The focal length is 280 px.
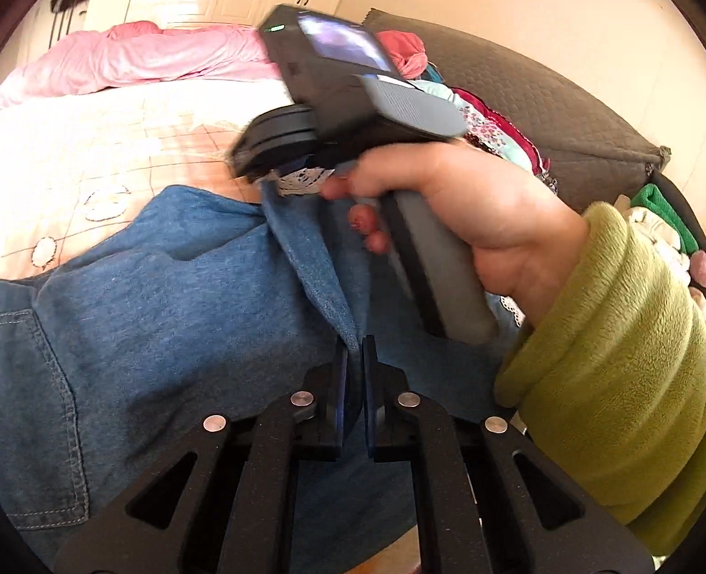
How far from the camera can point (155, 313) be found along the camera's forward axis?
0.311 ft

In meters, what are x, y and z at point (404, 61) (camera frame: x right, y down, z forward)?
(0.202, -0.875, 0.810)

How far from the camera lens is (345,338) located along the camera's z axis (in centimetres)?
12.4

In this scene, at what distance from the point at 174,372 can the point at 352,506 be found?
90 millimetres

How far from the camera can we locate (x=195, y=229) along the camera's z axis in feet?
0.496

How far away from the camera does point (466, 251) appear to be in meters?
0.115

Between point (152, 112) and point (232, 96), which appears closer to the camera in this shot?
point (152, 112)

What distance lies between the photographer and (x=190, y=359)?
96 millimetres

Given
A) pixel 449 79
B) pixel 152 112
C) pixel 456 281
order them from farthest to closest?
pixel 449 79 > pixel 152 112 > pixel 456 281

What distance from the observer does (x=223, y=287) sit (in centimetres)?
11.9

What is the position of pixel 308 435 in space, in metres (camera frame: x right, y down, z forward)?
(-0.012, 0.040, 0.067)

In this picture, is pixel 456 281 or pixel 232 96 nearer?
pixel 456 281

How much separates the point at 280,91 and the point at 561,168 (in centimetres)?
117.2

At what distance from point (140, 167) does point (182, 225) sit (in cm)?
12.6

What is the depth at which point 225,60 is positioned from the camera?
48.4cm

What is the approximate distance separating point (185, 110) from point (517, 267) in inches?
17.75

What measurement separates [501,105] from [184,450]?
5.056 feet

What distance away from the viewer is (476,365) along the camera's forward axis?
156 mm

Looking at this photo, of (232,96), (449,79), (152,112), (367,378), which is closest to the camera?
(367,378)

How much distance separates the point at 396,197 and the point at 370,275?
56mm

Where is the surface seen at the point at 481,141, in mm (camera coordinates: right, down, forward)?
(462, -518, 827)

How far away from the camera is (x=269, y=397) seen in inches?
4.10

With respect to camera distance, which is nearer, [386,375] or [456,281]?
[386,375]
